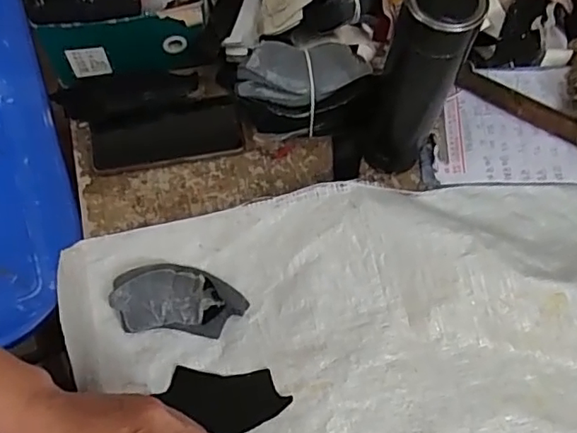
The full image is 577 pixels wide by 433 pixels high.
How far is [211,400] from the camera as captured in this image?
1.649 ft

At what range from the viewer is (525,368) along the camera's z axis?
0.531 m

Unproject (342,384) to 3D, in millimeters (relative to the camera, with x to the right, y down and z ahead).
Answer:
(50, 155, 513)

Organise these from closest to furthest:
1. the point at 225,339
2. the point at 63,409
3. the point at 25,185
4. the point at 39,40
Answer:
1. the point at 63,409
2. the point at 225,339
3. the point at 39,40
4. the point at 25,185

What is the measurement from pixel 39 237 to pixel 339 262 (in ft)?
1.627

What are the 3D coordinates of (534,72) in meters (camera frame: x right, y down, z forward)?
(0.289, -0.170, 0.656)

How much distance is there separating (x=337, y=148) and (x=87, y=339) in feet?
1.090

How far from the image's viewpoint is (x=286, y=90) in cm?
54.6

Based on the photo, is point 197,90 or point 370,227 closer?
point 370,227

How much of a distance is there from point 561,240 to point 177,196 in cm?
40.9

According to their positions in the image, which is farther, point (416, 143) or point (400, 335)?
point (416, 143)

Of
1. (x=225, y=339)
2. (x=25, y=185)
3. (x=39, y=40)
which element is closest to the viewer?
(x=225, y=339)

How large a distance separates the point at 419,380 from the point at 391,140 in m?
0.238

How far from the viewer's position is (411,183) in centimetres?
61.5

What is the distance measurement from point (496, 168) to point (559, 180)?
6.9cm

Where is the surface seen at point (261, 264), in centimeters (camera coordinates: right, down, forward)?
(-2.7, 4.9, 56.1)

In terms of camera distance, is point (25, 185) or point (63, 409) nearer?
point (63, 409)

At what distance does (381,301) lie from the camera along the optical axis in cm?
54.7

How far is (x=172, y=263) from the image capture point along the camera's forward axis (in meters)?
0.556

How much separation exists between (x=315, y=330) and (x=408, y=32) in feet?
0.923

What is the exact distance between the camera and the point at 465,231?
54.8 centimetres

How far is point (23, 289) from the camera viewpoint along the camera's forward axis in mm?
805

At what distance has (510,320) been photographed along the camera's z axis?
0.534 meters
